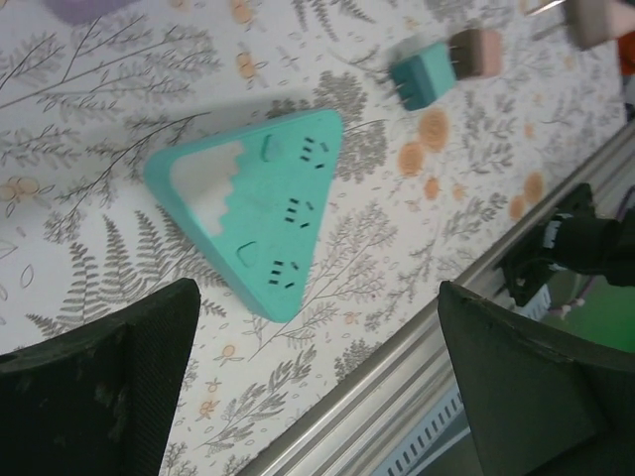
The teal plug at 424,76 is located 242 mm from the end effector's fingertips.
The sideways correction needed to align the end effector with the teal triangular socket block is 43 mm left.
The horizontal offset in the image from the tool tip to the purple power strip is 135 mm left.
